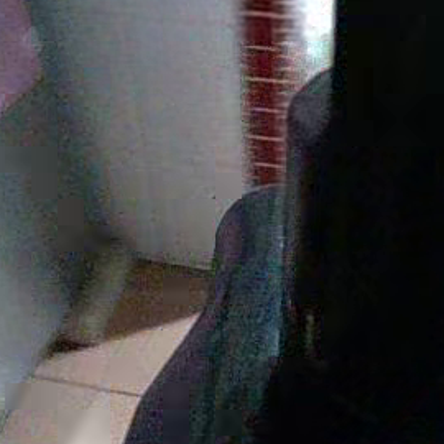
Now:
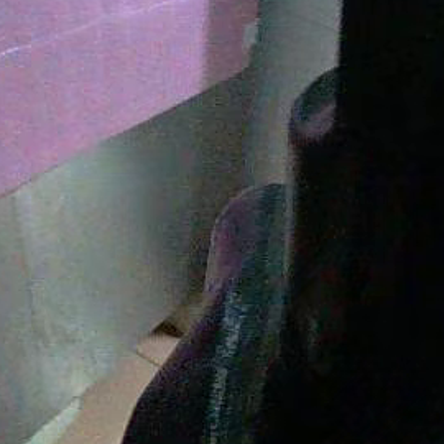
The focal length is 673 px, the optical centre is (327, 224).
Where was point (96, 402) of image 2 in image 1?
[11, 435]
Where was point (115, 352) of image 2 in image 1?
[11, 382]
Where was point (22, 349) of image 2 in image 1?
out of view
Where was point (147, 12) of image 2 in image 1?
out of view
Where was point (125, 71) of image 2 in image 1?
out of view
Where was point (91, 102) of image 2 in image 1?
out of view
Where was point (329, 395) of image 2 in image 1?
on the gripper
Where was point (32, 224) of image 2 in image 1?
out of view
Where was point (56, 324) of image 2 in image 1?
out of view
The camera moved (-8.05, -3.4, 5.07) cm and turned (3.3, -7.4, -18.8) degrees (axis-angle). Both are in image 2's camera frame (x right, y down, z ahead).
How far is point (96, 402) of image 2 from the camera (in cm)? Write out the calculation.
In image 1: (11, 435)
Lens distortion: small
Corrected for the turn = (11, 435) rotated by (-3.3, 7.4, 18.8) degrees = (52, 369)
Parallax in x = 52 - 96 = -44 px
Pixels from centre = 52 - 327 = -275 px
Depth = (focal length * move right - pixels from centre * move ahead) / parallax = (673 * (-8.05) - (-275) * 5.07) / (-44) = (-5417.65 - (-1394.25)) / (-44) = -4023.4 / (-44) = 91.4 cm
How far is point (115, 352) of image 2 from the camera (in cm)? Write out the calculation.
In image 1: (11, 382)
Lens distortion: small
Corrected for the turn = (11, 382) rotated by (-3.3, 7.4, 18.8) degrees = (70, 321)
Parallax in x = 70 - 115 = -45 px
Pixels from centre = 70 - 327 = -257 px
Depth = (focal length * move right - pixels from centre * move ahead) / parallax = (673 * (-8.05) - (-257) * 5.07) / (-45) = (-5417.65 - (-1302.99)) / (-45) = -4114.66 / (-45) = 91.4 cm
